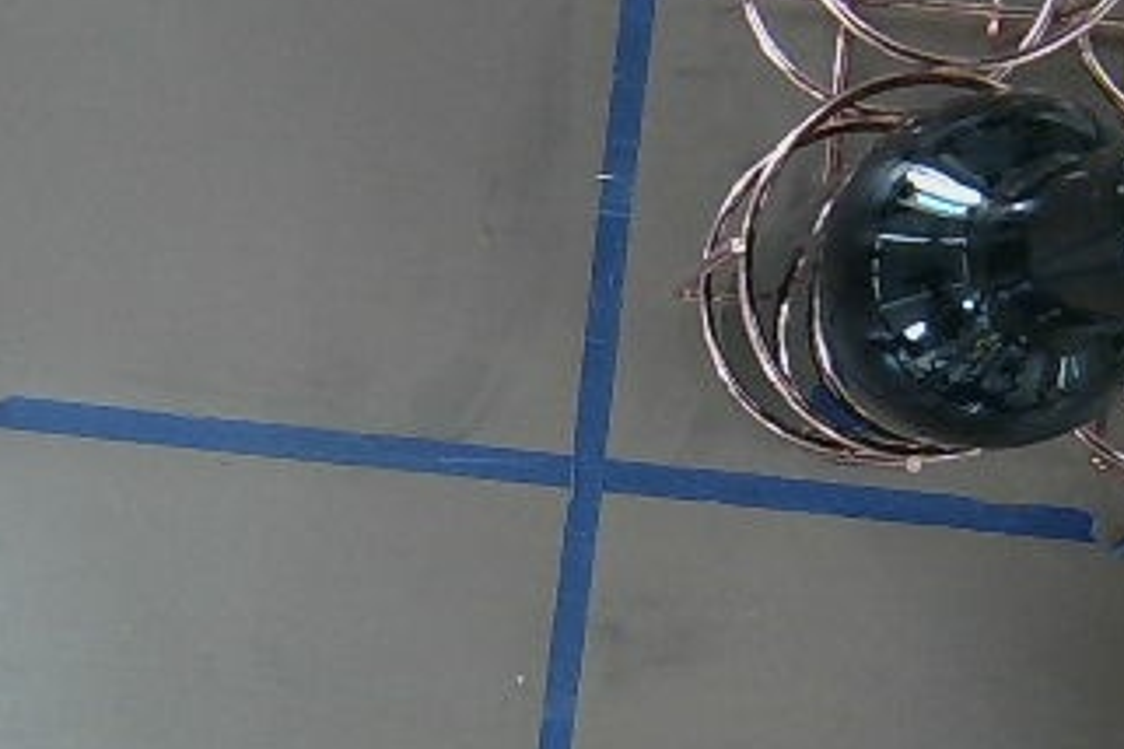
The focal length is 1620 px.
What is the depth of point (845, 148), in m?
0.474
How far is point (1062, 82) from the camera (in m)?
0.479
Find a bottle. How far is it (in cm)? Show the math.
Pixel: (1013, 253)
Opposite edges: (1067, 106), (1067, 428)
Size in pixels = 428 − 106 = 322 px
True size ≈ 6.2 cm
Depth = focal length × true size / size in pixels = 1620 × 6.2 / 322 = 31.2 cm
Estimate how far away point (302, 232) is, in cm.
47.8
